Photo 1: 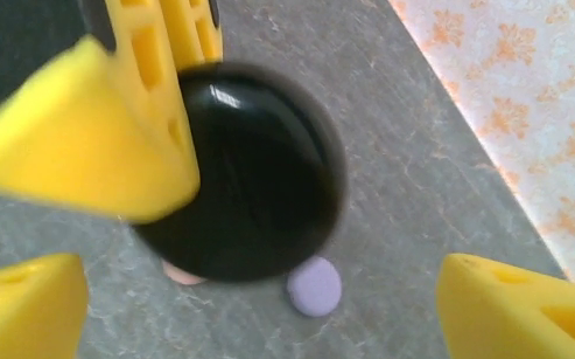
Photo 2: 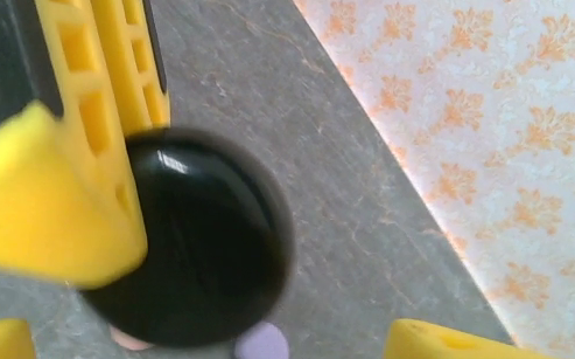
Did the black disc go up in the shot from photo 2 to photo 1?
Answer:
Yes
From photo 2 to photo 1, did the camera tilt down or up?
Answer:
Down
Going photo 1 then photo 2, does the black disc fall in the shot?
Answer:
Yes
